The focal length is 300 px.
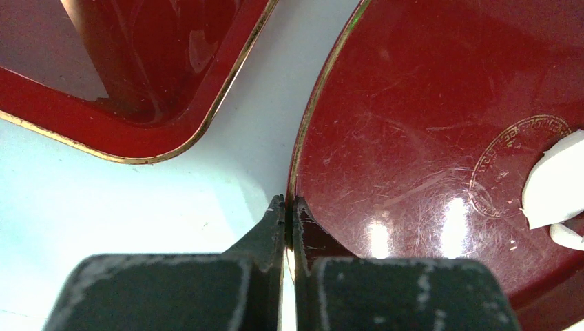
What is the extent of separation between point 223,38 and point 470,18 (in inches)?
4.27

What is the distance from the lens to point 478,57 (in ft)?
0.45

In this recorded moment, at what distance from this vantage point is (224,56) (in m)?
0.12

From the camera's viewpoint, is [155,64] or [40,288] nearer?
[155,64]

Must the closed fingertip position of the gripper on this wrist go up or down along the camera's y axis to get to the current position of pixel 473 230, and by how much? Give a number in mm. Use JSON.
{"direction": "down", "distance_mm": 21}

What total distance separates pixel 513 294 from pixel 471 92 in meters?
0.18

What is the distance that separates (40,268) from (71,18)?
0.399ft

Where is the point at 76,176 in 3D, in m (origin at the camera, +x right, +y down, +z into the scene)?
(-0.098, 0.005, 0.132)

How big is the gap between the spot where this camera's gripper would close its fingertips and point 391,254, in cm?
7.1

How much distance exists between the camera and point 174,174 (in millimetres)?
142

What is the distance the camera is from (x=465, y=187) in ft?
0.55

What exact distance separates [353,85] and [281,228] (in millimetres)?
69

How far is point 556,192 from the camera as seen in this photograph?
186mm

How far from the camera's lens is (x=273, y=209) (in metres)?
0.12

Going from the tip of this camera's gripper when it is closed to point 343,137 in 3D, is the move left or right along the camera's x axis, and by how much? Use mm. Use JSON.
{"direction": "right", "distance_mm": 25}

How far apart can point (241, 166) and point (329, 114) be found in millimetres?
50

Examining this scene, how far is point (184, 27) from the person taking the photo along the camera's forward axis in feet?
0.38

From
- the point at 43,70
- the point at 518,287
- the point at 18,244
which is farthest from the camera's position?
the point at 518,287

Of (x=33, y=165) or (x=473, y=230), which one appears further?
(x=473, y=230)

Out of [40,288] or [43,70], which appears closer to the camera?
[43,70]

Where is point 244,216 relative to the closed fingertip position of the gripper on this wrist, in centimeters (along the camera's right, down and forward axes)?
(-2.5, 0.8, 1.0)

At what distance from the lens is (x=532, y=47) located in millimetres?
143

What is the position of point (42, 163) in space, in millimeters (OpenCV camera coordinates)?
(-109, -1, 127)

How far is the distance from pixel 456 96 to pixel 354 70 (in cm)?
5.7

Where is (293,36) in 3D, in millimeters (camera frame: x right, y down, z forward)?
(0, -55, 127)

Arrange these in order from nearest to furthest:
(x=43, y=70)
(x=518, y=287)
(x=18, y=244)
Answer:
1. (x=43, y=70)
2. (x=18, y=244)
3. (x=518, y=287)

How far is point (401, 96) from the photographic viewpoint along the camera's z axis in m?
0.14
